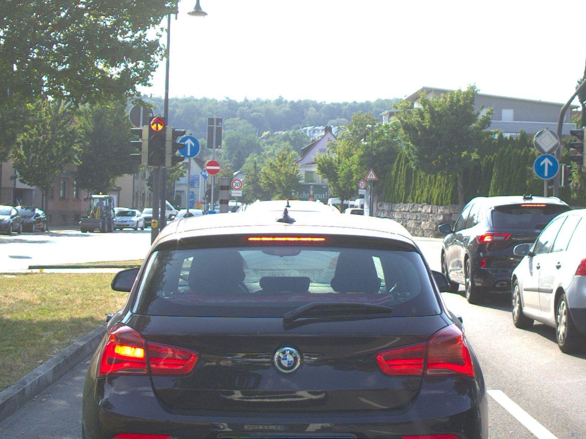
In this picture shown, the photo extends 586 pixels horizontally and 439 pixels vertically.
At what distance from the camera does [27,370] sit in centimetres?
1023

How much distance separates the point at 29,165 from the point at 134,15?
59.8m

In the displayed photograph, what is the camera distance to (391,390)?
4.87 meters

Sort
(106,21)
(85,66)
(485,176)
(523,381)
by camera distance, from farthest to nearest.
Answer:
1. (485,176)
2. (106,21)
3. (85,66)
4. (523,381)

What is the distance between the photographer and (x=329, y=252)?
17.4ft

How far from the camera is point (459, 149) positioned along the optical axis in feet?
202

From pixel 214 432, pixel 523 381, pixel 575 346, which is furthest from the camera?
pixel 575 346

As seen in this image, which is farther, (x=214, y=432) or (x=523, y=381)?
(x=523, y=381)

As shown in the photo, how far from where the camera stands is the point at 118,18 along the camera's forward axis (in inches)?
658

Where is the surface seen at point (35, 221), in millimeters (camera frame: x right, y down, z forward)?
(-14681, 87, 71544)

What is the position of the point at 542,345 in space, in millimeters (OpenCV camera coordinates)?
(2686, 1352, 13536)

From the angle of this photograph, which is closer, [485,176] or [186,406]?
[186,406]

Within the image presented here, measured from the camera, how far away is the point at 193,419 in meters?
4.93

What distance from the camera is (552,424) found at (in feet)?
28.5

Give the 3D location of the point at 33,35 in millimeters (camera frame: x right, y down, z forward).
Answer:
(-3207, -2260, 15455)

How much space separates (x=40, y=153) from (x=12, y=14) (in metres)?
62.7

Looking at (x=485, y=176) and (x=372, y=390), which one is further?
(x=485, y=176)

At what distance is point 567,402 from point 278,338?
17.2 ft

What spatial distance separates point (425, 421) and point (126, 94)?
1252 centimetres

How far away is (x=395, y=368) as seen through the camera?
15.9 ft

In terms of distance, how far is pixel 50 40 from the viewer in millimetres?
15948

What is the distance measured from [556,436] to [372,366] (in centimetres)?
362

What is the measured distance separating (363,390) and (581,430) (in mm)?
4014
